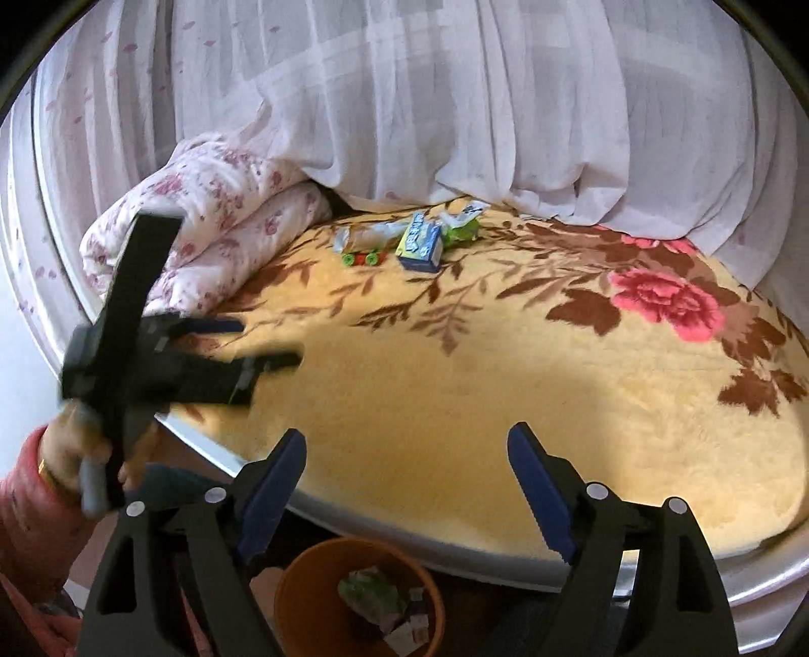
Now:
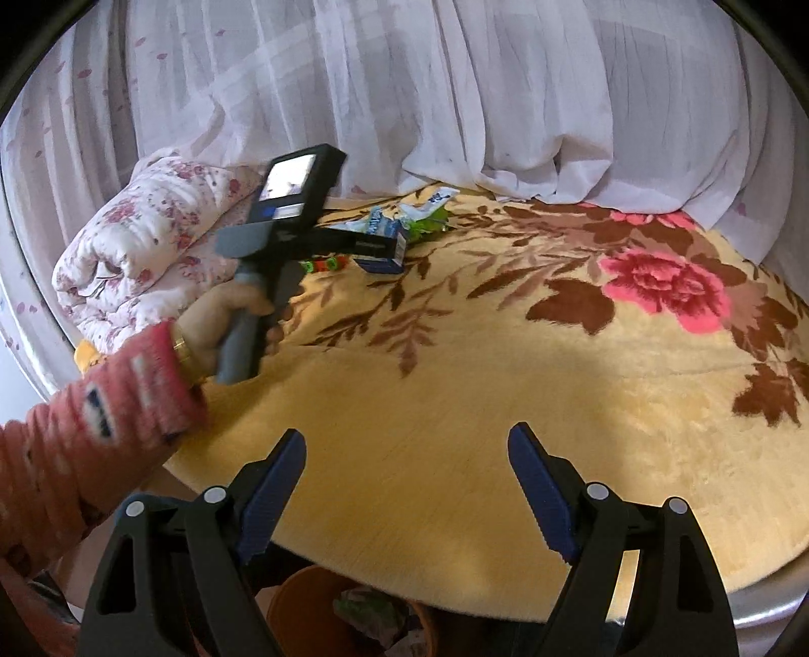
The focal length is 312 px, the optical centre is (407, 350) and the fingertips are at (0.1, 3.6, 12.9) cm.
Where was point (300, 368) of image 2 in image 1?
[348, 344]
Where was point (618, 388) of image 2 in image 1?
[623, 375]
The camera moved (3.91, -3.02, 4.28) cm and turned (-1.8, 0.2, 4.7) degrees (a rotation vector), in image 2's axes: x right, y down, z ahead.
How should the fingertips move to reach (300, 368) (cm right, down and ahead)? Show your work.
In image 1: (348, 344)
Lens distortion: too large to triangulate
Depth by eye: about 29.1 cm
Right of the camera: about -10.5 cm
Down from the camera: about 1.8 cm
From the fingertips = (right, down, depth) - fingertips = (-10.5, 1.8, 29.1) - (0.1, 3.6, 12.9) = (-10.6, -1.8, 16.2) cm
Between the fingers? no
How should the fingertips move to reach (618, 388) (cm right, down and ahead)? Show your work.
In image 1: (623, 375)
Lens distortion: too large to triangulate
Depth by eye: about 20.0 cm
Right of the camera: about 16.3 cm
Down from the camera: about 2.9 cm
From the fingertips = (right, down, depth) - fingertips = (16.3, 2.9, 20.0) - (0.1, 3.6, 12.9) = (16.2, -0.7, 7.1) cm
Between the fingers? no
